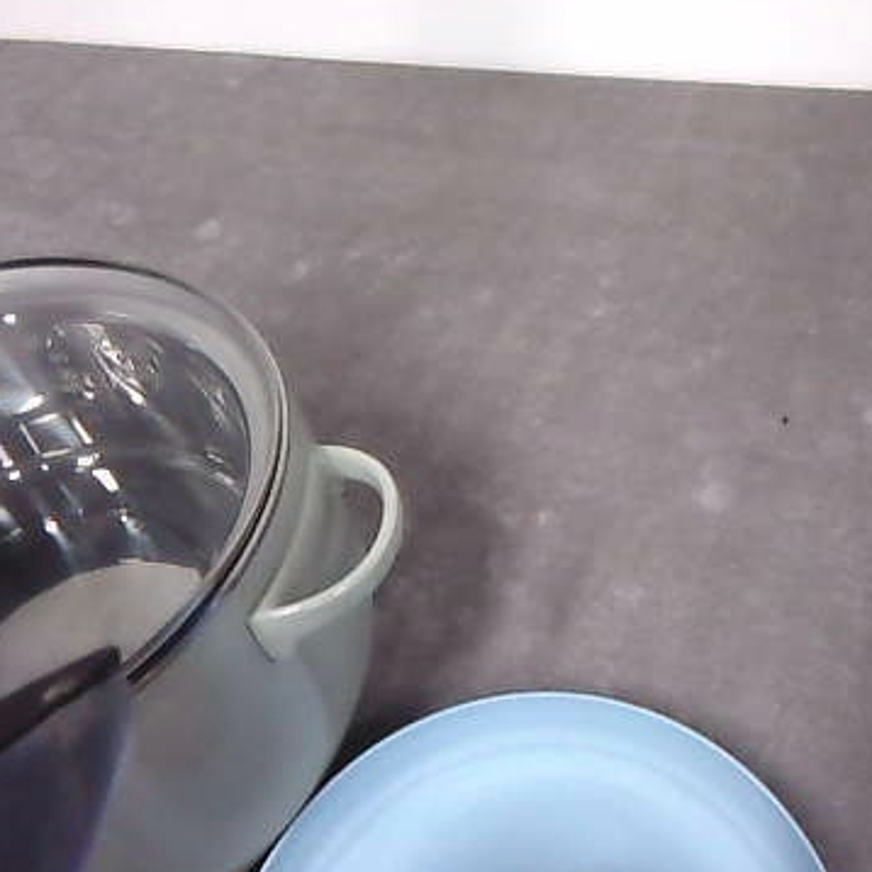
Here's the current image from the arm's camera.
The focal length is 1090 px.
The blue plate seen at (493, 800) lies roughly 28.6 cm from the fingertips.
